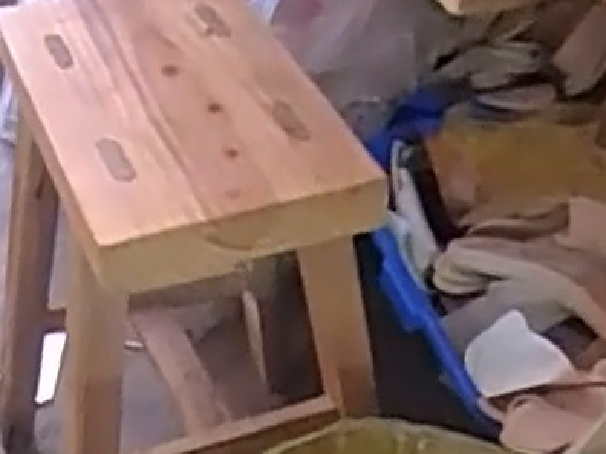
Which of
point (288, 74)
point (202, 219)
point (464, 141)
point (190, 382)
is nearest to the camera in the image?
point (202, 219)

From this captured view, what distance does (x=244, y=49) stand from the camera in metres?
0.89

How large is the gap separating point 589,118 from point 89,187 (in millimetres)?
675

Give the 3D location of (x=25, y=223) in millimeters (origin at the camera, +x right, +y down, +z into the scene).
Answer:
(-227, -3, 976)

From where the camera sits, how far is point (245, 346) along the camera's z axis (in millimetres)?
1211

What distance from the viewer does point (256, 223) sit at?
0.75 m

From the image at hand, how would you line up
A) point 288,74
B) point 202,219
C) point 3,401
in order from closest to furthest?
point 202,219, point 288,74, point 3,401

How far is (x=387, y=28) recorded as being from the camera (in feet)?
4.18

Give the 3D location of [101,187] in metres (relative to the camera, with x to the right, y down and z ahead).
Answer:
(-0.128, -0.026, 0.765)

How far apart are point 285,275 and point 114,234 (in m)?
0.44

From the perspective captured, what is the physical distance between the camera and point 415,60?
1.29m

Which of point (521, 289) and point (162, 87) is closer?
point (162, 87)

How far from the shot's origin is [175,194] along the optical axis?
75.1 centimetres

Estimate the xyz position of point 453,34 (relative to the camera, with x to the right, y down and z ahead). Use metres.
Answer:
(0.177, -0.228, 1.479)

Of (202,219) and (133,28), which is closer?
(202,219)

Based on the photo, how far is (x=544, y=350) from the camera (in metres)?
1.00

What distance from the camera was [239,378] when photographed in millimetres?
1235

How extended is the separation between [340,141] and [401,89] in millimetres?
513

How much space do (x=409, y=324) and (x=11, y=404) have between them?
0.39 meters

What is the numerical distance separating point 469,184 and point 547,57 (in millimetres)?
207

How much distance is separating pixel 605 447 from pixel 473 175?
48.1cm

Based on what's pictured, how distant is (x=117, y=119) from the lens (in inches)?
32.51

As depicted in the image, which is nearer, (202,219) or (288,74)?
(202,219)
